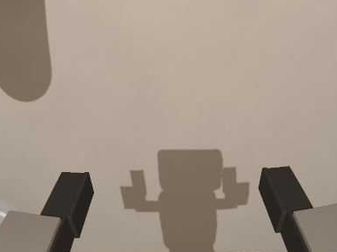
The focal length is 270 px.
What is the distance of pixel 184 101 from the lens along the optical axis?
20.5 cm

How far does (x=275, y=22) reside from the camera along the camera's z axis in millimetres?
173

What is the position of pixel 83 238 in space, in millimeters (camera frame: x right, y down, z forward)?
(-102, 138, 296)

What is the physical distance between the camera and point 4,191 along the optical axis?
26.3 cm

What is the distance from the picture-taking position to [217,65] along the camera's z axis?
0.190 metres

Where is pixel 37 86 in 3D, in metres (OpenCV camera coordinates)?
(-0.106, -0.030, 0.199)

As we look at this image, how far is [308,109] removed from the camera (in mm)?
208

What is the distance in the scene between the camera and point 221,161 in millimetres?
234

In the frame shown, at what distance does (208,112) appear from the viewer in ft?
0.687

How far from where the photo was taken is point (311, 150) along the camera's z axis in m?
0.230

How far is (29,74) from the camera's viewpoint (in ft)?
0.635
